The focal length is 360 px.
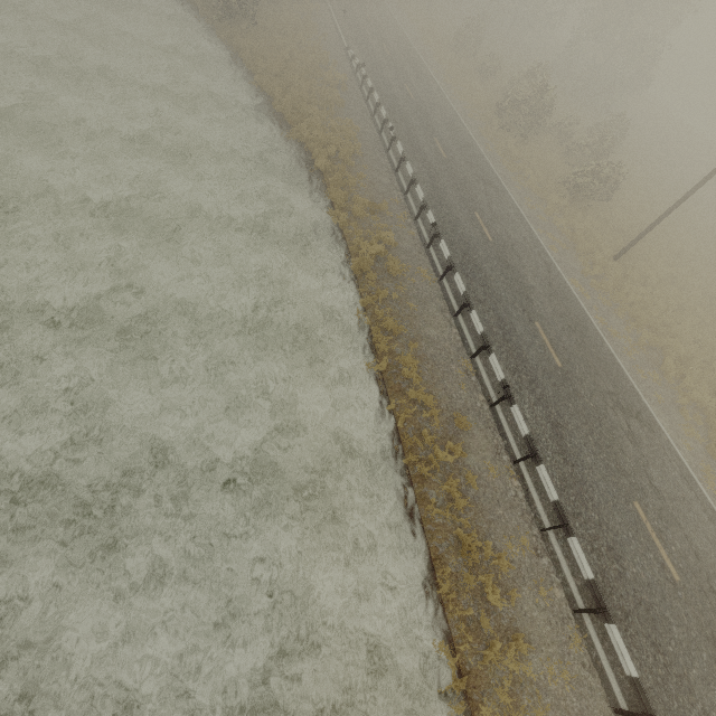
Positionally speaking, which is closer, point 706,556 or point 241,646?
point 241,646

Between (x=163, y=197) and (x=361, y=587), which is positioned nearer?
(x=361, y=587)

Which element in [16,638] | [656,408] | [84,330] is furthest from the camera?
[656,408]

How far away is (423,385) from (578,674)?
836cm

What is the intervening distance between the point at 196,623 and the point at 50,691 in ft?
8.52

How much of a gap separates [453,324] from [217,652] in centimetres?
1228

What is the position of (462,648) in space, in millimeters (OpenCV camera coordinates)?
(2408, 6684, 8242)

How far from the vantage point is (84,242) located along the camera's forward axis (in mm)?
12703

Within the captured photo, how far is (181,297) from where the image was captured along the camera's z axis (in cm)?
1250

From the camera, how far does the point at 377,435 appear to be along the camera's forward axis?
1141 centimetres

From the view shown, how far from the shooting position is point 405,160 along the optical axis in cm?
1895

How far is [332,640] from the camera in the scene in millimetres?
8414

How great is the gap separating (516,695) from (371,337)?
1039cm

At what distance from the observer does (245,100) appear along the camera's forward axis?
2041 centimetres

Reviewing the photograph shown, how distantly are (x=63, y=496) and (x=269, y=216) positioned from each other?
1238 cm

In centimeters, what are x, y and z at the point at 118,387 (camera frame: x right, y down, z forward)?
(-690, 85, 1029)

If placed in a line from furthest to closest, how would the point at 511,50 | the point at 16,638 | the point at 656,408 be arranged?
the point at 511,50
the point at 656,408
the point at 16,638

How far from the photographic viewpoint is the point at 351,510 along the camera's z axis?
1007 cm

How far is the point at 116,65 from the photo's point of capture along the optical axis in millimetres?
19109

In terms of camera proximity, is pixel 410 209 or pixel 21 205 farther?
pixel 410 209
